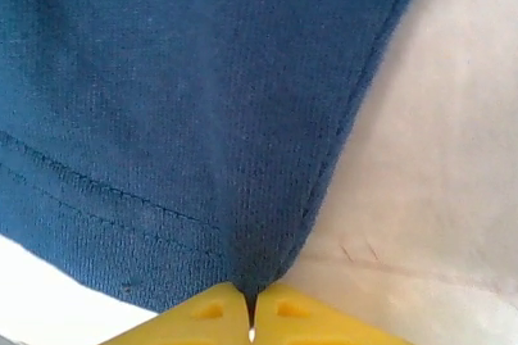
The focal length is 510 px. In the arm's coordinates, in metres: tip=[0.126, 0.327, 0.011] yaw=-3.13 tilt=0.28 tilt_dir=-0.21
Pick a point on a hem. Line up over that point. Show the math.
Hem: at (123, 230)
Where the gripper would land: (253, 305)
Gap right in the picture ~ -0.025 m
Gap up in the picture ~ 0.013 m
Picture right, in the arm's axes = (cos(yaw), sin(yaw)) = (cos(-3.13), sin(-3.13)) = (-1.000, -0.012)
Picture up, in the arm's axes = (-sin(yaw), cos(yaw)) = (0.012, -1.000)
Move = gap right * picture right + gap up * picture up = -0.025 * (-1.000, -0.012) + 0.013 * (0.012, -1.000) = (0.025, -0.013) m
New position = tip + move = (0.126, 0.327) + (0.025, -0.013) = (0.151, 0.314) m
Distance to move = sqrt(0.025**2 + (-0.013)**2) = 0.028 m
Lined up before moving (within 0.02 m)? 0.028 >= 0.02, so no
